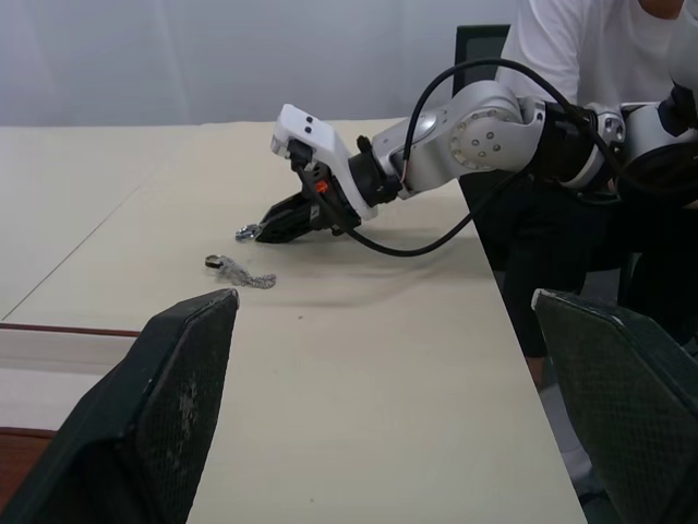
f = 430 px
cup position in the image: not in frame
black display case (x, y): not in frame
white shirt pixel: <589, 66>
